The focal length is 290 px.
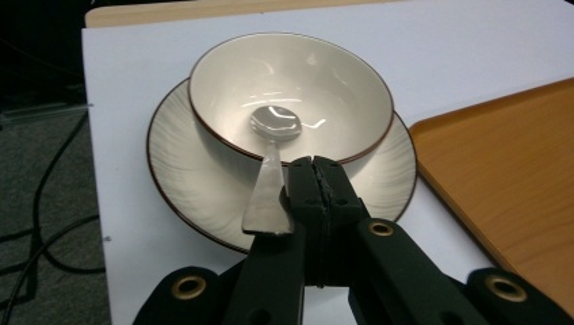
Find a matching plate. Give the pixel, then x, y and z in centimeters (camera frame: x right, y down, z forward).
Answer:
(195, 183), at (-5.9, 1.3, 19.0)

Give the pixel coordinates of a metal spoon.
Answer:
(271, 176)

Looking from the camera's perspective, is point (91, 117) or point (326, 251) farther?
point (91, 117)

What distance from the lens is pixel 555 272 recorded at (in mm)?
193

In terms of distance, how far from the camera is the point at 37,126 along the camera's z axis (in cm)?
105.7

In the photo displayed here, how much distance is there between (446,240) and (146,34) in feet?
1.122

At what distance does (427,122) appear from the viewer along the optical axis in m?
0.264

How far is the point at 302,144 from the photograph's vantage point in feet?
0.681

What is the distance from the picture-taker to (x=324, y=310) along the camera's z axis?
16.4cm

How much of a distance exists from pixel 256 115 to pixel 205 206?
0.069 meters

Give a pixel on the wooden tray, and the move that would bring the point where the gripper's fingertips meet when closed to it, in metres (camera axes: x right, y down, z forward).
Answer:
(513, 168), offset (0.186, -0.002, 0.138)

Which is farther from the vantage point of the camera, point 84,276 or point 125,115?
point 84,276

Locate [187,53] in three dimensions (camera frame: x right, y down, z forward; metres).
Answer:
(-0.103, -0.113, 0.302)

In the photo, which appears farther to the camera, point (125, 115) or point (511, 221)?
point (125, 115)

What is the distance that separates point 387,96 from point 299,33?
0.226 meters

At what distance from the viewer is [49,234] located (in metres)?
0.826

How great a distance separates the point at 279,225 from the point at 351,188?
0.028m

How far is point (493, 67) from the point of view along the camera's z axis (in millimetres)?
369

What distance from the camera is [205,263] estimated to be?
174mm

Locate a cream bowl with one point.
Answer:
(291, 87)

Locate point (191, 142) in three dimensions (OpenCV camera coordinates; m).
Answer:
(-0.067, -0.014, 0.207)
